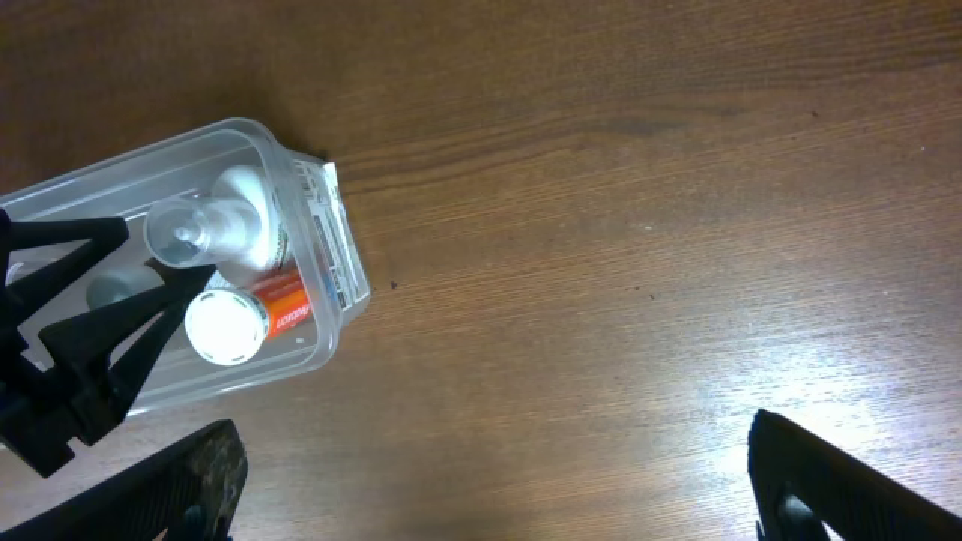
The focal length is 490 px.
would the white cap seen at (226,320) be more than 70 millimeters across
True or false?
False.
